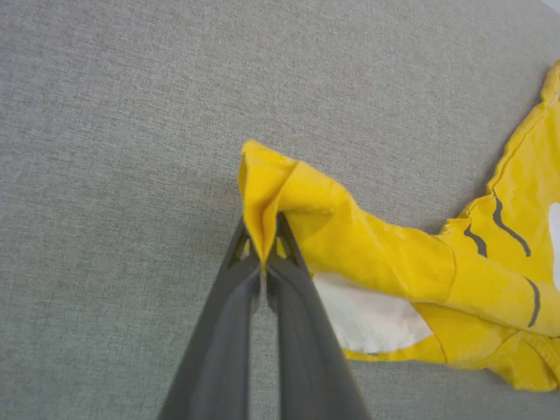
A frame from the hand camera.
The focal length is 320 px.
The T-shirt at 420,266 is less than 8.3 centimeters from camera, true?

No

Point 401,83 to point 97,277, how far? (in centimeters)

22.2 centimeters

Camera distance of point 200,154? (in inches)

6.1 inches

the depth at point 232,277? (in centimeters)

7.9 centimeters

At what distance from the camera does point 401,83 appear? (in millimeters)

223 millimeters

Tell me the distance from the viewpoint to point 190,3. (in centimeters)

16.7 centimeters

